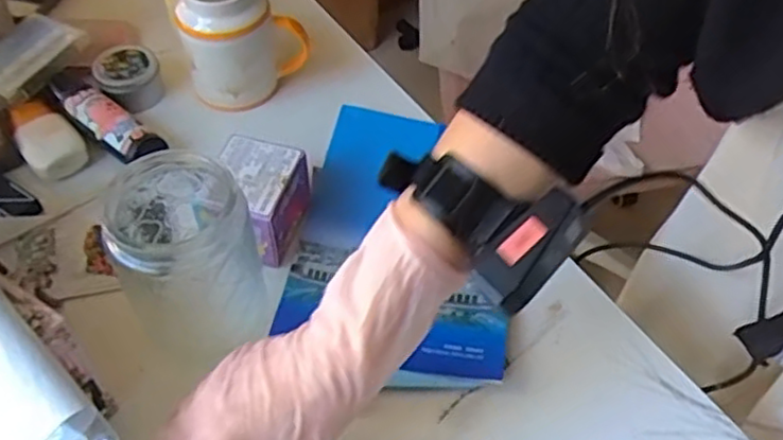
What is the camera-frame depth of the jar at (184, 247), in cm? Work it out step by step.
Edge pixels: (139, 158), (235, 349)
Actual size across the view ≈ 15.0 cm
Size in the image = √((235 − 139)² + (349 − 158)²) = 214 px
Focal length ≈ 720 px
Depth = focal length × actual size ÷ size in the image = 720 × 15.0 ÷ 214 = 50.5 cm
